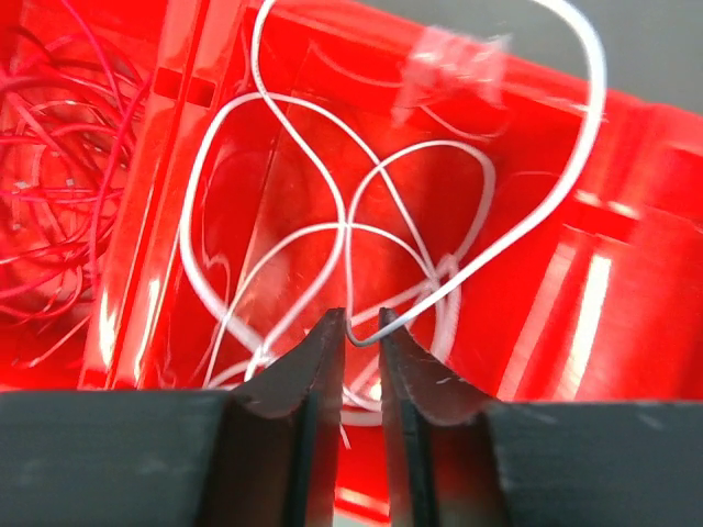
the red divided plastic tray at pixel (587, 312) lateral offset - Right by 0.065 m.
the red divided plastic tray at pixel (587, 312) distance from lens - 0.121 m.
